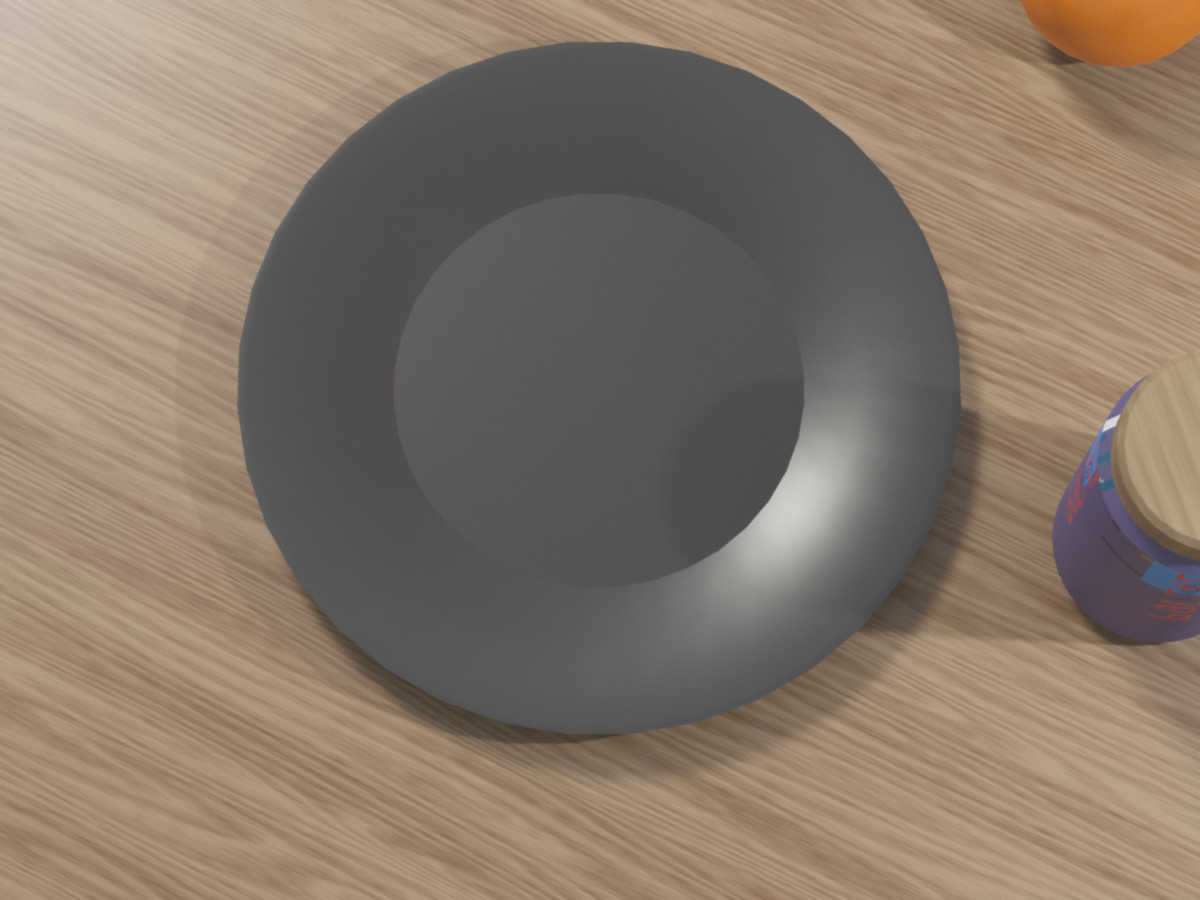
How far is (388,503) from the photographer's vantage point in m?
0.960

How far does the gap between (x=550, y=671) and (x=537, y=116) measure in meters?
0.185

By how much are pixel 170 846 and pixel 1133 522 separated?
1.023ft

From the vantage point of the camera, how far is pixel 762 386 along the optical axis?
3.198 feet

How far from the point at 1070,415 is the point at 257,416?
26.0cm

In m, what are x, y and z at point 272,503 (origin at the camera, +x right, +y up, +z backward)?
(-0.103, -0.017, -0.953)

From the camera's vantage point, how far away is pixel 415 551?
95.5 centimetres

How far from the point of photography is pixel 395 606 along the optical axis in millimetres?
947

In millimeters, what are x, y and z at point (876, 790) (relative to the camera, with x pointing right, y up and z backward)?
(86, -106, -944)

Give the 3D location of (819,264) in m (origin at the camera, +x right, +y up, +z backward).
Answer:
(0.071, 0.060, -0.980)

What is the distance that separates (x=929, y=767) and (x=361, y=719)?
0.178m

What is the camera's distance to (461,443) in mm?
970

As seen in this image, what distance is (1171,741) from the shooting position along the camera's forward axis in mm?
948

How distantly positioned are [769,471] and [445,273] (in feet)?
0.406

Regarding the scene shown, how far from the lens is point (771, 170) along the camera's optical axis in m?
0.987

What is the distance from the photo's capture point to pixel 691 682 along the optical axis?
0.939 metres

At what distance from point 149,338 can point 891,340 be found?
240 millimetres

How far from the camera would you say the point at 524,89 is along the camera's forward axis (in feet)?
3.255
